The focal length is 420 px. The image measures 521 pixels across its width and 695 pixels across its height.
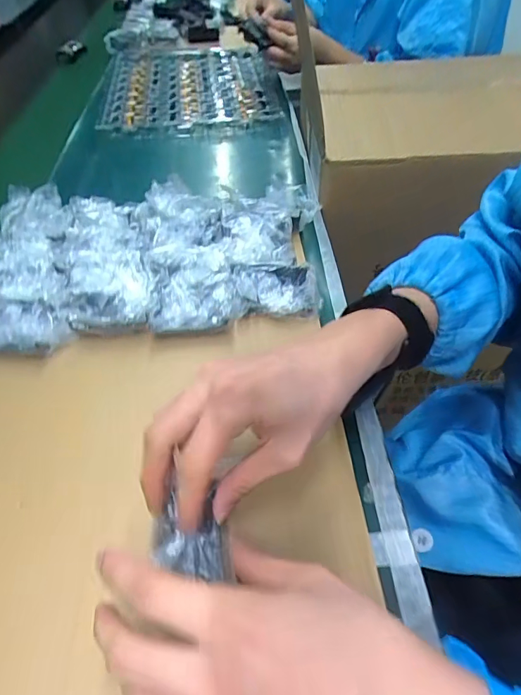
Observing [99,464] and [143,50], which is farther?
[143,50]

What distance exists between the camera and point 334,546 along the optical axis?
28.6 cm

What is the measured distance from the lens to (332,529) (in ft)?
0.962

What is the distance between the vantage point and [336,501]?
0.996 ft

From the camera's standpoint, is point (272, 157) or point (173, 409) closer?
point (173, 409)

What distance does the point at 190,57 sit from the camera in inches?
35.27

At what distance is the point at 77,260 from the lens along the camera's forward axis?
419mm

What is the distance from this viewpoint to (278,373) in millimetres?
241

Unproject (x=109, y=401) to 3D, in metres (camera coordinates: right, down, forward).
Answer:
(-0.134, 0.048, 0.376)

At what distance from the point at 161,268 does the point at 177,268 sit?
1.6cm

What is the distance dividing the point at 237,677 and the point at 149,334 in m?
0.273

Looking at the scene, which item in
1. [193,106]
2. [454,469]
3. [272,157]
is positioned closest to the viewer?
[454,469]

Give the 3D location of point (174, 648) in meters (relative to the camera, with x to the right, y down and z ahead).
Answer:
(-0.036, 0.125, 0.176)

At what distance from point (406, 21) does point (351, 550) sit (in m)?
0.812

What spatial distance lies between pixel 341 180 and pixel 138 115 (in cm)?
43.3

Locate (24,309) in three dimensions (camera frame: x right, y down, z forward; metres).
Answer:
(-0.211, -0.034, 0.379)

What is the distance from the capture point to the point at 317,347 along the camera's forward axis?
26.7 centimetres

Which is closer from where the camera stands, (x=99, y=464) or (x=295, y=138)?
(x=99, y=464)

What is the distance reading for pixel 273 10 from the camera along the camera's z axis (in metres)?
0.820

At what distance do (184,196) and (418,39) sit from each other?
520mm

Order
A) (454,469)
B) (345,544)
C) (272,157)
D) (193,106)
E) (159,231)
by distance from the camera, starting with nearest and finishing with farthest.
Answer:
(345,544)
(454,469)
(159,231)
(272,157)
(193,106)

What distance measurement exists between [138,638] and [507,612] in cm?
27.2

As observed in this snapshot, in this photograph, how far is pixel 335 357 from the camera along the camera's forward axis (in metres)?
0.262
